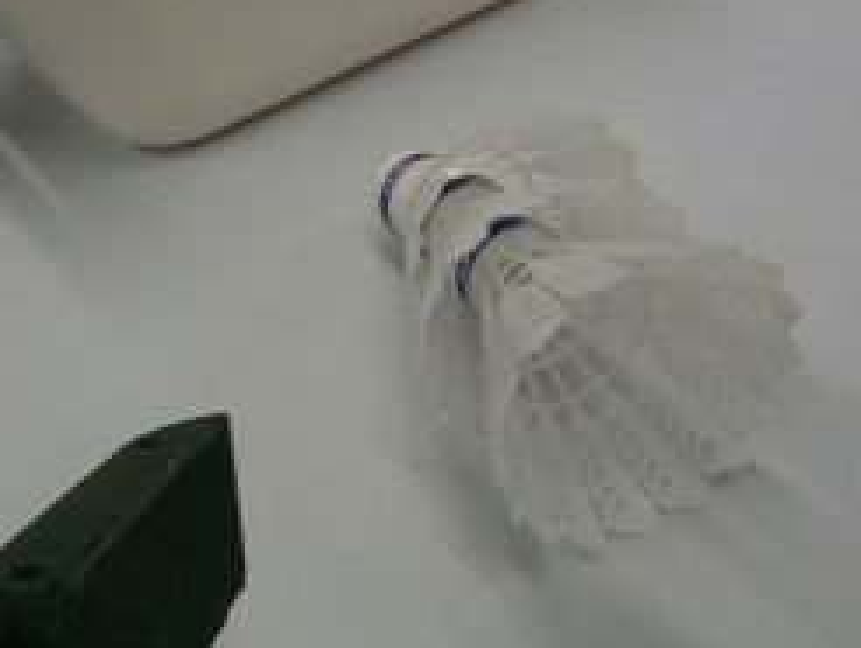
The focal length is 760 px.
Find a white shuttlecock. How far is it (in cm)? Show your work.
Position in the image: (607, 345)
Edges: (547, 118), (656, 505)
Apparent span = sqrt((656 - 547)**2 + (505 - 118)**2) = 402 px
Actual span ~ 9.3 cm
Distance = focal length * actual span / apparent span = 760 * 9.3 / 402 = 17.6 cm
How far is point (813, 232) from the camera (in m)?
0.213
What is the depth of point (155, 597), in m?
0.074
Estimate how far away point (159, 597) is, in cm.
7.4
